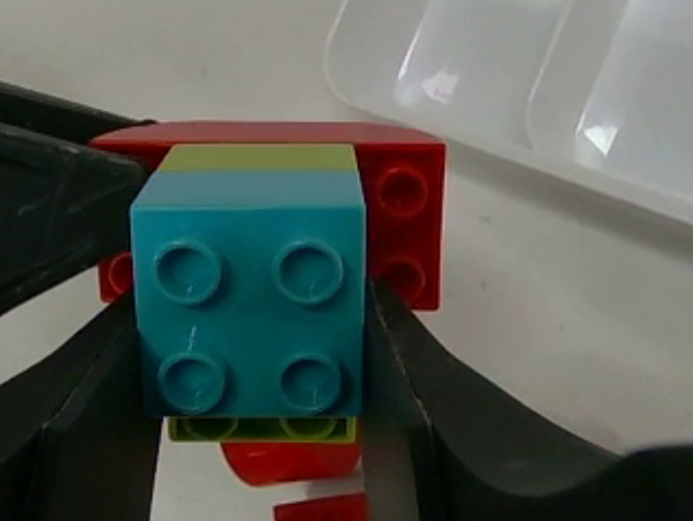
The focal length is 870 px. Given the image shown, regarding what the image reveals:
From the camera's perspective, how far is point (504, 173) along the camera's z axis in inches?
10.81

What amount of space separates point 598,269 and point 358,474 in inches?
3.98

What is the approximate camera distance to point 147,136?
15.7 centimetres

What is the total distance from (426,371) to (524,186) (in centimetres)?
17.8

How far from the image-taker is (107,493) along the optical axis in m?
0.100

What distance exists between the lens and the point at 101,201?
14.2 cm

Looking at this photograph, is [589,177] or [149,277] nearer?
[149,277]

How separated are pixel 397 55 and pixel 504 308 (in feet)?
0.302

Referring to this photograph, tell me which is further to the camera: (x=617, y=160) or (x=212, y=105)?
(x=212, y=105)

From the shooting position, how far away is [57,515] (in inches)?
3.12

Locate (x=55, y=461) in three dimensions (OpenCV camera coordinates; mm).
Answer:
(-27, 18, 78)

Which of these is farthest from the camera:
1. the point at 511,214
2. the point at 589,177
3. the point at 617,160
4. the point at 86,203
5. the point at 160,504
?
the point at 160,504

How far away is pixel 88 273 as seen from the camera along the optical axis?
1.231 feet

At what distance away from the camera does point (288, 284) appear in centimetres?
11.5

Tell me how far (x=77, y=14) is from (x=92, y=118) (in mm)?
270

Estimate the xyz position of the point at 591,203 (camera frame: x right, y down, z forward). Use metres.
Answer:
(0.072, -0.017, 0.259)

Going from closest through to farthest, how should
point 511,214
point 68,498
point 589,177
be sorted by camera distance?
1. point 68,498
2. point 589,177
3. point 511,214

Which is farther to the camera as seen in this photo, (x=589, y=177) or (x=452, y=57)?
(x=452, y=57)

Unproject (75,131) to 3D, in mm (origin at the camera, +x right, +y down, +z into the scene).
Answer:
(-53, -25, 163)

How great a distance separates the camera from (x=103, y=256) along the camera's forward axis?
14.6 cm

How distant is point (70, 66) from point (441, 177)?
0.304 m

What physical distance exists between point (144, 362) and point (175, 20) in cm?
27.5

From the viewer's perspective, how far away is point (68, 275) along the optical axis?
14.5 centimetres
